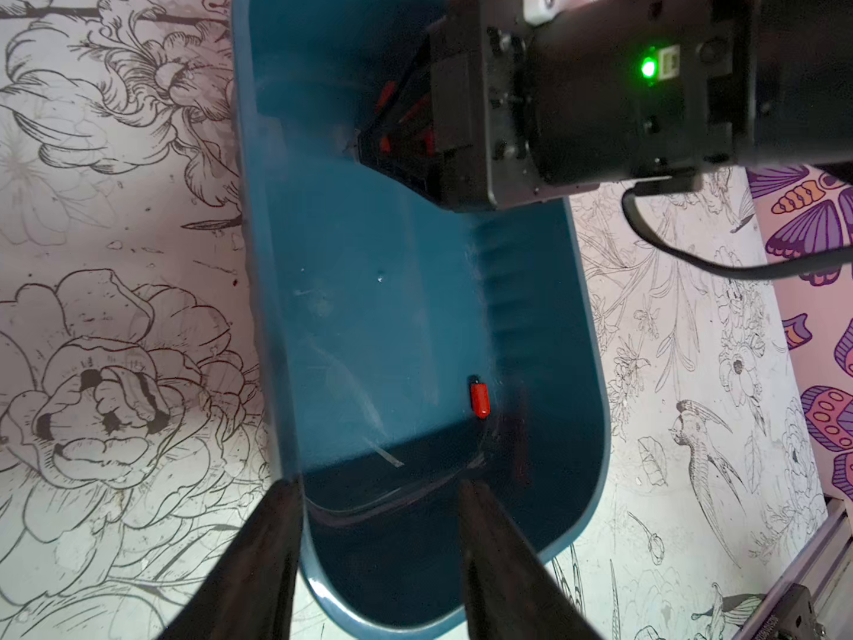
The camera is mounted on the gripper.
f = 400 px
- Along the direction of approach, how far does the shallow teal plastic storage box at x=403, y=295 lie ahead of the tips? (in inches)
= 4.8
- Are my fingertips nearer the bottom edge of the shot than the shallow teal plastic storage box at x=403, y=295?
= yes
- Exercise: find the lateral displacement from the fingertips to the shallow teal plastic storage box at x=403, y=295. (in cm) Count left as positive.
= -1.2
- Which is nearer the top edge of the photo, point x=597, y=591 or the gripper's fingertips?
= the gripper's fingertips
